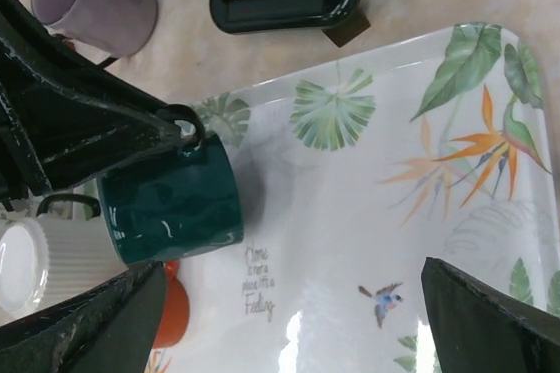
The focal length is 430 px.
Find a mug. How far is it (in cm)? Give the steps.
Pixel: (171, 210)
Endpoints: (108, 228), (235, 184)
Size in the image = sqrt((235 - 108)^2 + (228 - 184)^2) = 134 px
Actual size: about 8.5 cm
Distance = focal length * actual size / size in the image = 430 * 8.5 / 134 = 27.3 cm
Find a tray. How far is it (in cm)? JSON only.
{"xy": [491, 215], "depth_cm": 26.9}
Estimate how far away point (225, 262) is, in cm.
36.5
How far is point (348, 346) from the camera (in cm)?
30.3
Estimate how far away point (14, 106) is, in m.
0.192
